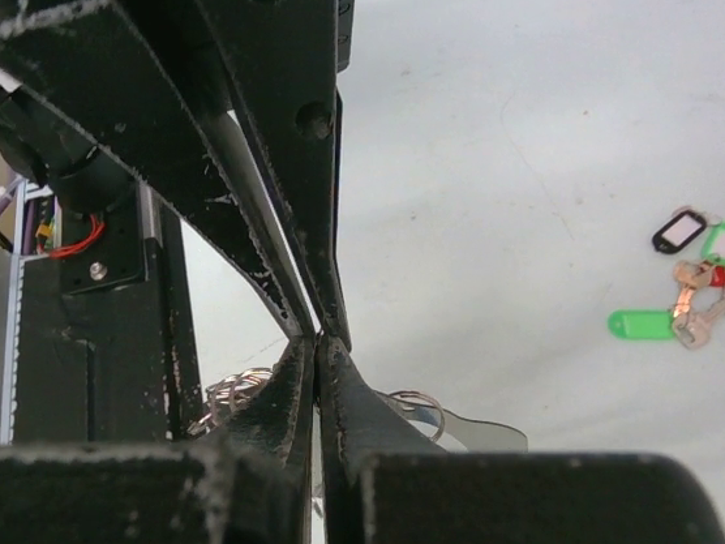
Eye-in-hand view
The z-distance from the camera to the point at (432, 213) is 18.8 in.
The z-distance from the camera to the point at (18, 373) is 16.3 in.
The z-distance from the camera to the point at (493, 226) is 18.4 in.
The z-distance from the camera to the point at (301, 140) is 4.3 in.
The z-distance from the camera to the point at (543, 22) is 22.9 in.
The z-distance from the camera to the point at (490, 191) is 19.1 in.
